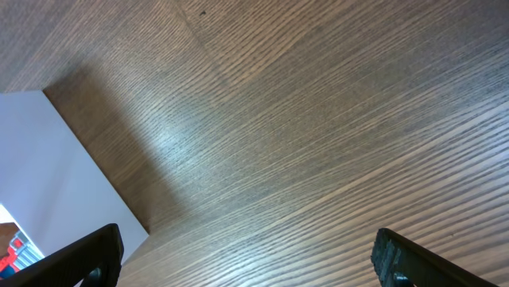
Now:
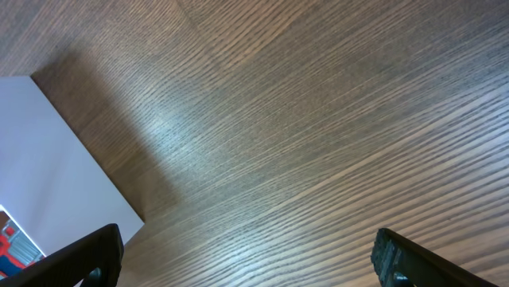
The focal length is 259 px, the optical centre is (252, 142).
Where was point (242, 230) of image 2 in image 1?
[246, 243]
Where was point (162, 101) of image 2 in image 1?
[169, 116]
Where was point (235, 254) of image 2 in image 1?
[239, 267]
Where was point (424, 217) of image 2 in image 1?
[427, 232]
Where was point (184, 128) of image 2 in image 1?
[191, 142]
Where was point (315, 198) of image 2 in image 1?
[318, 212]
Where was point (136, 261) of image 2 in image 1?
[140, 273]
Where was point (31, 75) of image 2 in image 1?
[43, 89]
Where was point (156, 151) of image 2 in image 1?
[162, 164]
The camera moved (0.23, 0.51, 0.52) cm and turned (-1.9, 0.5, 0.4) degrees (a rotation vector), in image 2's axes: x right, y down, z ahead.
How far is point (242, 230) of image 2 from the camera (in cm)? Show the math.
Match in image 1: (246, 243)
Lens distortion: small
With the camera's turn undone = (246, 243) rotated by (1.9, -0.5, -0.4) degrees = (244, 233)
Shift in y = 233 - 230 = 3 px, too small to triangulate
Depth by eye ≈ 25.9 cm
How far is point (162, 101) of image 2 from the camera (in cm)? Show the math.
Match in image 1: (169, 116)
Lens distortion: small
With the camera's turn undone = (169, 116) rotated by (1.9, -0.5, -0.4) degrees = (166, 108)
Shift in y = 108 - 101 = 7 px, too small to triangulate
Depth by eye ≈ 23.2 cm
